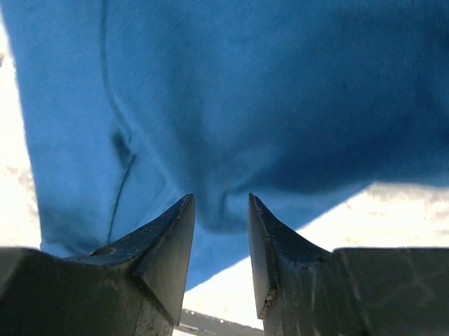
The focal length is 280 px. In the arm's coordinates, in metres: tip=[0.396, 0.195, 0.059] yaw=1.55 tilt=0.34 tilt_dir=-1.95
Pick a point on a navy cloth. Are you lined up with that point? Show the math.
Navy cloth: at (297, 103)
Going straight down, the gripper lands at: (241, 155)
Offset right in the picture ≈ 0.028 m
Offset up in the picture ≈ 0.045 m
Picture right, in the arm's axes = (cos(yaw), sin(yaw)) = (cos(1.55), sin(1.55)) = (0.021, 1.000)
Picture up, in the arm's axes = (-sin(yaw), cos(yaw)) = (-1.000, 0.021)
Move = offset right * picture right + offset up * picture up = 0.028 * (0.021, 1.000) + 0.045 * (-1.000, 0.021) = (-0.044, 0.029) m
Target = tip + move = (0.396, 0.195) + (-0.044, 0.029) = (0.352, 0.224) m
Distance to move = sqrt((-0.044)^2 + 0.029^2) = 0.053 m
Lined up (within 0.02 m)? 0.053 >= 0.02, so no
